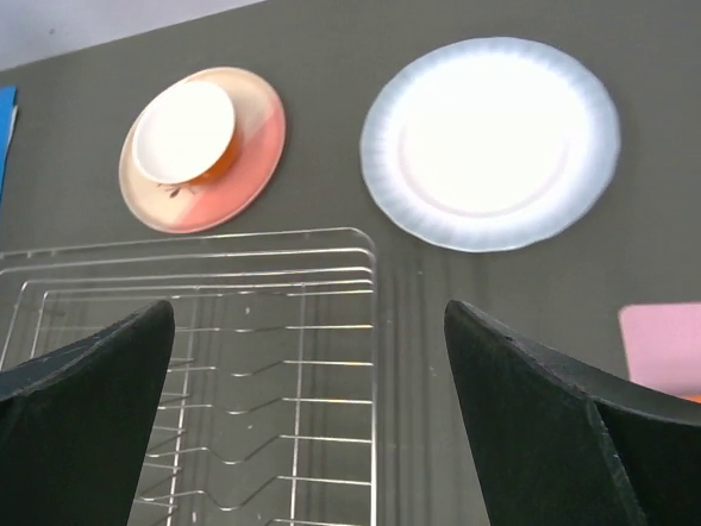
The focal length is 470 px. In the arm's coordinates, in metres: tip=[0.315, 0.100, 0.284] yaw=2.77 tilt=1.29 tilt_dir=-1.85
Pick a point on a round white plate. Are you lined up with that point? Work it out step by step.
Round white plate: pixel (489, 142)
Going straight down, the gripper lands at: (411, 392)
Gap right in the image ≈ 0.090 m
Gap up in the image ≈ 0.211 m
Image right, in the arm's axes = (cos(yaw), sin(yaw)) = (cos(2.77), sin(2.77)) = (-0.932, 0.363)
Image up, in the arm's axes = (-sin(yaw), cos(yaw)) = (-0.363, -0.932)
Move = gap right × image right + gap up × image up = 0.090 × (-0.932, 0.363) + 0.211 × (-0.363, -0.932) = (-0.160, -0.164) m
New position = tip + move = (0.315, 0.100) + (-0.160, -0.164) = (0.155, -0.064) m
Length of the move = √((-0.160)² + (-0.164)²) = 0.229 m
Lined up (within 0.02 m)? 0.229 ≥ 0.02, so no
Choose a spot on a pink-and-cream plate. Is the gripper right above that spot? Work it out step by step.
Pink-and-cream plate: pixel (258, 166)
Going straight down, the gripper lands at: (411, 392)
Gap right in the image ≈ -0.141 m
Gap up in the image ≈ 0.234 m
Image right, in the arm's axes = (cos(yaw), sin(yaw)) = (cos(2.77), sin(2.77)) = (-0.932, 0.363)
Image up, in the arm's axes = (-sin(yaw), cos(yaw)) = (-0.363, -0.932)
Move = gap right × image right + gap up × image up = -0.141 × (-0.932, 0.363) + 0.234 × (-0.363, -0.932) = (0.046, -0.269) m
New position = tip + move = (0.315, 0.100) + (0.046, -0.269) = (0.361, -0.169) m
Length of the move = √(0.046² + (-0.269)²) = 0.273 m
Lined up (within 0.02 m)? 0.273 ≥ 0.02, so no
